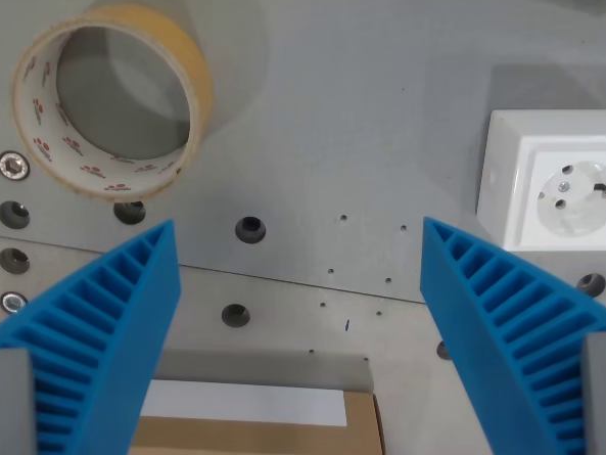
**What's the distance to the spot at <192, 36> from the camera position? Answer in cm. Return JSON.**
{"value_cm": 31.5}

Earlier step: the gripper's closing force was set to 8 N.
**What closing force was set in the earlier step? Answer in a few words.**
8 N

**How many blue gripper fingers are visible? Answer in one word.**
Two

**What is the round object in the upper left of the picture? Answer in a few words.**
A roll of tape

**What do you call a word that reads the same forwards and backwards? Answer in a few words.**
A palindrome

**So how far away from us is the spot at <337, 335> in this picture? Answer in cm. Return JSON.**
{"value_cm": 39.6}

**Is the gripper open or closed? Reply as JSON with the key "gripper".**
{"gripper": "open"}

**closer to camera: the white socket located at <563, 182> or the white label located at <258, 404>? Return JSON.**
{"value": "white socket"}

